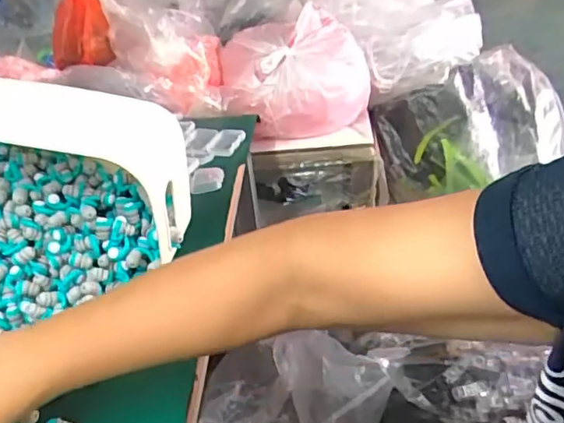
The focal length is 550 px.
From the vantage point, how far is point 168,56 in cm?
82.3

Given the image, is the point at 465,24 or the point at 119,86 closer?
the point at 119,86

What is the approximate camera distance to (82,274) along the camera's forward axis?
47.3cm

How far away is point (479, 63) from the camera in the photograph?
92.6 cm

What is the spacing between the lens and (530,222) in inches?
10.72

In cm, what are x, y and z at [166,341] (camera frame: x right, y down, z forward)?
(-7.4, 8.3, 34.4)

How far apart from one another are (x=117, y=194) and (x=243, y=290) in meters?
0.232

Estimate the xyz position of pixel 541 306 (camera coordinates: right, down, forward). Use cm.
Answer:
(13.2, 4.9, 28.3)

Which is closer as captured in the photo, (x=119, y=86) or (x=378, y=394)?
(x=119, y=86)

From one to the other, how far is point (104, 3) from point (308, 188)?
40.9 centimetres

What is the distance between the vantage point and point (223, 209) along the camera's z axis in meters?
0.643

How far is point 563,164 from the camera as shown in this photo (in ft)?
0.928

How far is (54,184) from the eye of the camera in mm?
517

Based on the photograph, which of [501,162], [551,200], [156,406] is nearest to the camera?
[551,200]

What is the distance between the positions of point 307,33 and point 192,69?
0.180m

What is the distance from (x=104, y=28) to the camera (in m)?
0.951

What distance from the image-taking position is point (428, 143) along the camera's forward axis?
93.5 centimetres

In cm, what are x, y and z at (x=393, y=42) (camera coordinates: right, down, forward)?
(18.0, -27.4, 92.5)

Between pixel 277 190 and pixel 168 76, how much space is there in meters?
0.245

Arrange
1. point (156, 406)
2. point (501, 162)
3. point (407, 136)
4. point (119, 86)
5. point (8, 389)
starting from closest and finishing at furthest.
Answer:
point (8, 389)
point (156, 406)
point (119, 86)
point (501, 162)
point (407, 136)

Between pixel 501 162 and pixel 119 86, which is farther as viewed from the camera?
pixel 501 162

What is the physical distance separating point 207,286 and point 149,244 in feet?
0.561

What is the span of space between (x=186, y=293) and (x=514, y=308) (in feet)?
0.625
